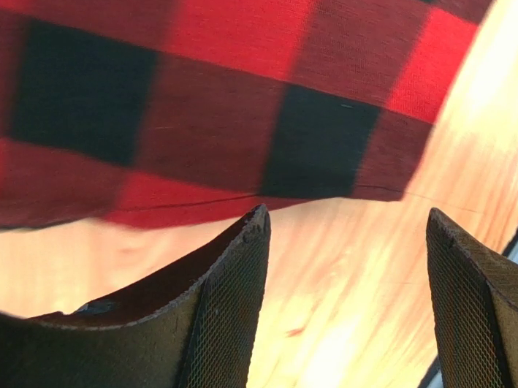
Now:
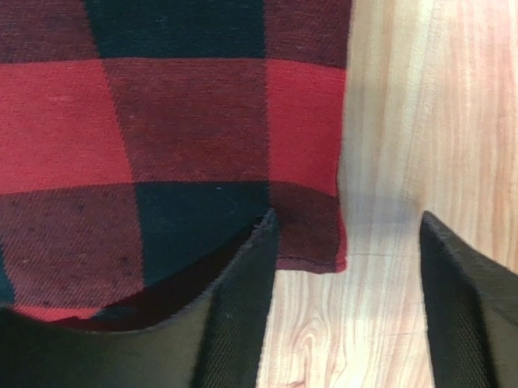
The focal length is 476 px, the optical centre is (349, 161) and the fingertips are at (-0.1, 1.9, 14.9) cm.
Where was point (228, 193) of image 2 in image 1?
[349, 112]
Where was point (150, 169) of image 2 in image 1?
[304, 72]
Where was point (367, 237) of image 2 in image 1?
[421, 178]
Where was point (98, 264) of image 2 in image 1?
[225, 149]
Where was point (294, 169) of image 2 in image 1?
[408, 97]
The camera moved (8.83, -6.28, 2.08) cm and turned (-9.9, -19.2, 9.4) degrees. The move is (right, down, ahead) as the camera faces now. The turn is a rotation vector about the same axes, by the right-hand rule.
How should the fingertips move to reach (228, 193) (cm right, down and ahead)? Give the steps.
Match in image 1: (349, 112)
Lens distortion: small
Corrected for the turn = (349, 112) rotated by (9.9, 19.2, -9.4) degrees = (501, 8)
Shift in x = 501 - 228 = 273 px
Pixels from centre = 501 - 349 = 152 px
Depth = (focal length · move right - pixels from centre · move ahead) / shift = (476 · 8.83 - 152 · 2.08) / 273 = (4203.08 - 316.16) / 273 = 3886.92 / 273 = 14.2 cm
Right of the camera = (x - centre x) · depth / focal length = (228 - 349) · 14.2 / 476 = -3.6 cm
Down from the camera = (y - centre y) · depth / focal length = (193 - 161) · 14.2 / 476 = 1.0 cm
From the fingertips = (right, down, depth) - fingertips = (-3.6, 1.0, 14.2) - (-0.1, 1.9, 14.9) = (-3.5, -0.9, -0.7) cm
Would the fingertips close on that exact spot? maybe
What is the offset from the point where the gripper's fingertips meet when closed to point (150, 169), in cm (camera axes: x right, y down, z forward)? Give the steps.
Match in image 1: (304, 72)
Lens distortion: small
Corrected for the turn = (304, 72) rotated by (9.9, 19.2, -9.4) degrees = (445, -24)
Shift in x = 445 - 150 = 295 px
Pixels from centre = 445 - 349 = 96 px
Depth = (focal length · move right - pixels from centre · move ahead) / shift = (476 · 8.83 - 96 · 2.08) / 295 = (4203.08 - 199.68) / 295 = 4003.4 / 295 = 13.6 cm
Right of the camera = (x - centre x) · depth / focal length = (150 - 349) · 13.6 / 476 = -5.7 cm
Down from the camera = (y - centre y) · depth / focal length = (169 - 161) · 13.6 / 476 = 0.2 cm
From the fingertips = (right, down, depth) - fingertips = (-5.7, 0.2, 13.6) - (-0.1, 1.9, 14.9) = (-5.6, -1.7, -1.3) cm
Would the fingertips close on that exact spot? no
